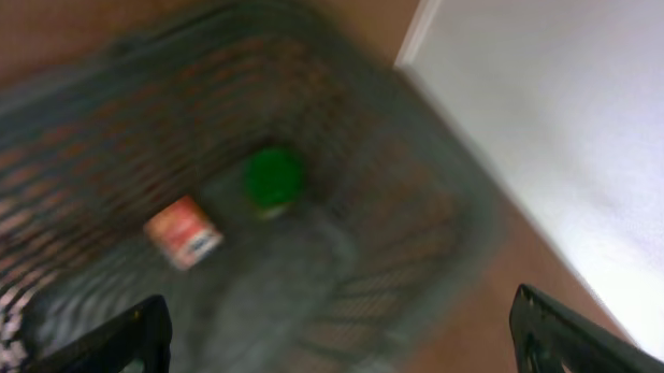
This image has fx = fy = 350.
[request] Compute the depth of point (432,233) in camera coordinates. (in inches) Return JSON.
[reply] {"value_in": 12.8}
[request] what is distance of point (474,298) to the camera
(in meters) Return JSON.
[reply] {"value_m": 0.532}
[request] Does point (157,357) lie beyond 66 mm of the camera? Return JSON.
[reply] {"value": true}
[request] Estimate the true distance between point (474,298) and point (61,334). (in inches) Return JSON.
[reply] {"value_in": 21.2}
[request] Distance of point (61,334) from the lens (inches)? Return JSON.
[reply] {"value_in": 14.9}
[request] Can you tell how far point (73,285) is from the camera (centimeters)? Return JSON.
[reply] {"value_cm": 39.8}
